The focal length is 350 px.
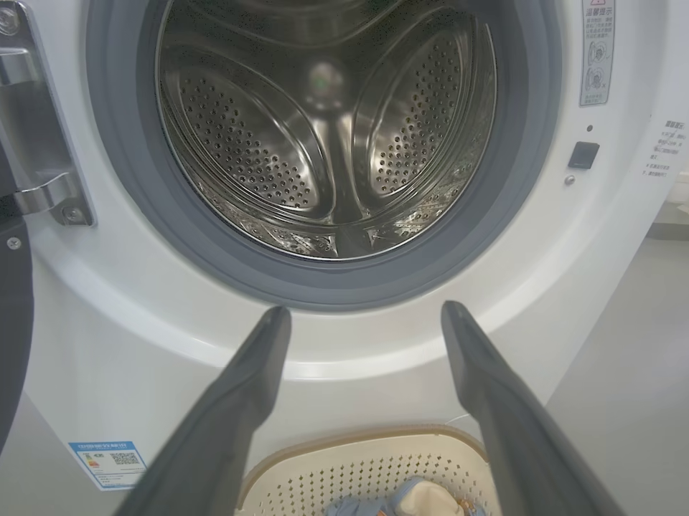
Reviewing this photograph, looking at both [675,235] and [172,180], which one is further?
[675,235]

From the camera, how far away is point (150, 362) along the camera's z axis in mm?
321

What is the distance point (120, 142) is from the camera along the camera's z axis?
0.766 ft

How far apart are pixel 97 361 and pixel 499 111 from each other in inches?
15.55

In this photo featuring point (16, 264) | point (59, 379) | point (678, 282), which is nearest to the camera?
point (16, 264)

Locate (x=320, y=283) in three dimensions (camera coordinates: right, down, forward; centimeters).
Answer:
(-2.2, 2.4, 33.4)

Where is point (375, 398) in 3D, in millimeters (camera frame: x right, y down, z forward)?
(34, 156, 389)

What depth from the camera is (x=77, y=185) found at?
24.5 cm

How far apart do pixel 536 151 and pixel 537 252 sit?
10.3 centimetres

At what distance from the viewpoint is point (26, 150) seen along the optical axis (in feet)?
0.716

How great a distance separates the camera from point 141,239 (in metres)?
0.275

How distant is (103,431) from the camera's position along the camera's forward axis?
0.367m

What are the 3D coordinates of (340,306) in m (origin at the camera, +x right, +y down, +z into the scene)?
(-0.003, 0.046, 0.335)

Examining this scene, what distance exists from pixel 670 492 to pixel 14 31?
848 mm

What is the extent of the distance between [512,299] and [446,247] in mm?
94

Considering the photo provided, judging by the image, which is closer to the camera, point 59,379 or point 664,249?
point 59,379

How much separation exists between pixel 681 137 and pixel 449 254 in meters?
0.210

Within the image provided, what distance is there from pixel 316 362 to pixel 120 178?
0.236 meters

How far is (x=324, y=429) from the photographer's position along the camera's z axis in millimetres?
407

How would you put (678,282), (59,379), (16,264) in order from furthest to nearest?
(678,282) > (59,379) > (16,264)

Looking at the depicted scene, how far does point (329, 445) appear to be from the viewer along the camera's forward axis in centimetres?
39.1

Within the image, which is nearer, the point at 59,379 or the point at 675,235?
the point at 59,379

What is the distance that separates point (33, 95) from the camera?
0.683 feet
